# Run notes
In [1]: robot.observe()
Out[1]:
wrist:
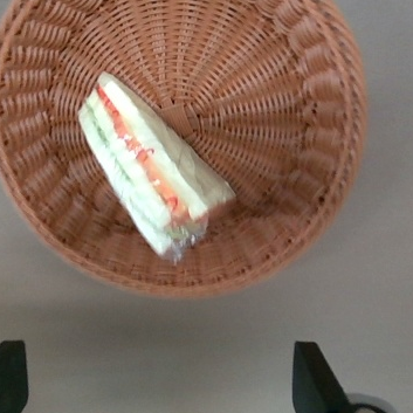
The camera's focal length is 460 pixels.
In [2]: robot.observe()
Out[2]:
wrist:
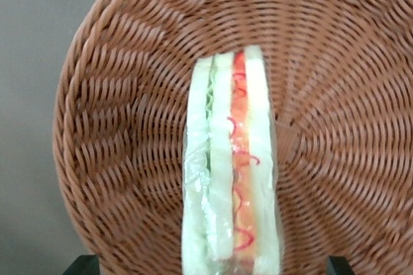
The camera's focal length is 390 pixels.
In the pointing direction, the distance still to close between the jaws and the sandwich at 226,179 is 0.042 m.
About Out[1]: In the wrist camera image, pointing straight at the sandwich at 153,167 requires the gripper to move up.
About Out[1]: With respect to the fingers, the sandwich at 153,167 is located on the left.
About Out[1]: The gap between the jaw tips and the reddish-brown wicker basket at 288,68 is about 0.276 m.
